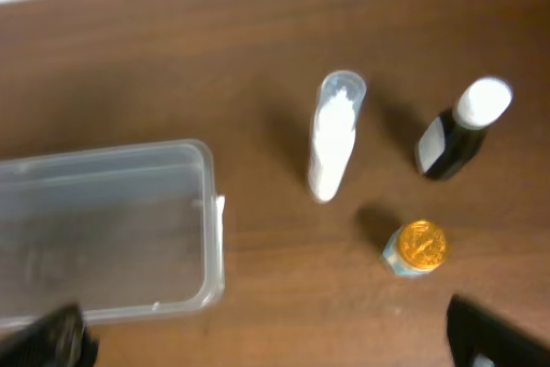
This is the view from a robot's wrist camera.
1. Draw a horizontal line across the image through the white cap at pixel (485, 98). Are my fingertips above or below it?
below
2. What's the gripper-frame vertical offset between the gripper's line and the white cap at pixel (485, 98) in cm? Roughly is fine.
up: 3 cm
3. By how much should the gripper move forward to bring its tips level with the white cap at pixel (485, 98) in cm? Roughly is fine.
approximately 19 cm
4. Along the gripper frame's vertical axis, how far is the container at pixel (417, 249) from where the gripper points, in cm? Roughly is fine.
down: 9 cm
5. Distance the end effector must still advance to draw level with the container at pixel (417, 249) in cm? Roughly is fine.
approximately 17 cm
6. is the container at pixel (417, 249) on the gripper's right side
yes
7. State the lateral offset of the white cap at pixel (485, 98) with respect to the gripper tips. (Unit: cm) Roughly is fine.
right: 17 cm
